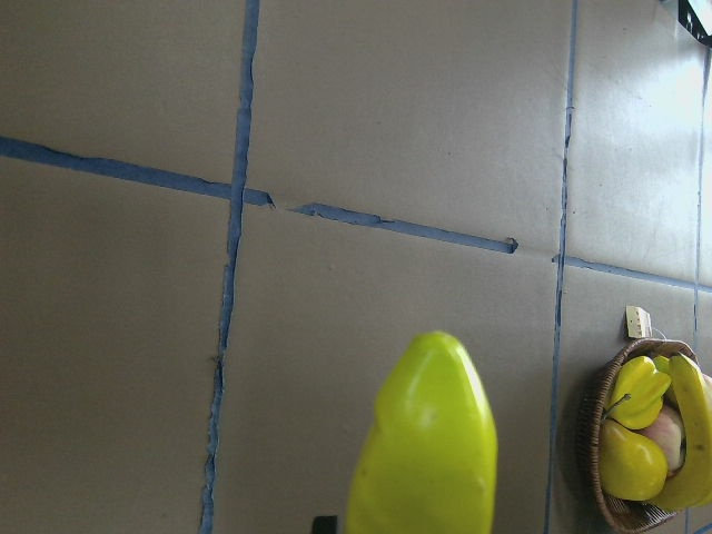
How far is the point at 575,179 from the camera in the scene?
60.3 centimetres

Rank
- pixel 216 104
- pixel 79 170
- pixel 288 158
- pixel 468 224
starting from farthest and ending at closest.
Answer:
pixel 468 224
pixel 288 158
pixel 216 104
pixel 79 170

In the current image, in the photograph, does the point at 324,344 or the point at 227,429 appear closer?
the point at 227,429

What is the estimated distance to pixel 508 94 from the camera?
1.726 ft

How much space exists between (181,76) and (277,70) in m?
0.07

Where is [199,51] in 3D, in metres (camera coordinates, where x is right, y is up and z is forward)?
(-0.100, 0.139, 0.330)

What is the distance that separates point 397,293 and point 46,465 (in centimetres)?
26.9

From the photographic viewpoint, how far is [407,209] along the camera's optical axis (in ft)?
1.45

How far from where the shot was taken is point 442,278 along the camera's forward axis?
466 millimetres

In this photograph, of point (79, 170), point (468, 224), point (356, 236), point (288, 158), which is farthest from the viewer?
point (468, 224)

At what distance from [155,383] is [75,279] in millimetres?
76

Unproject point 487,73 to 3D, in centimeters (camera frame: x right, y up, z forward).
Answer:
(12.8, 19.1, 50.5)

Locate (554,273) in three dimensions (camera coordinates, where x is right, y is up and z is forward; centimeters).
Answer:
(22.0, -0.3, 57.6)

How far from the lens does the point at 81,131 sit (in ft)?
0.95

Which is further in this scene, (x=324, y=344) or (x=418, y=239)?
(x=418, y=239)

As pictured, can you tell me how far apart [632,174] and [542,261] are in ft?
0.80

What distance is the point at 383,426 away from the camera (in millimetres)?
143

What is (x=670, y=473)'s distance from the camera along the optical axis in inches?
22.39

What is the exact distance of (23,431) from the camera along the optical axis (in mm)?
271

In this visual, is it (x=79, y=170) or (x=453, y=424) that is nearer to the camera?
(x=453, y=424)

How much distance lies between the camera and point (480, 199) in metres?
0.50

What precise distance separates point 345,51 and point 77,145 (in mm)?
210

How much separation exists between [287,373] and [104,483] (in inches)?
5.11
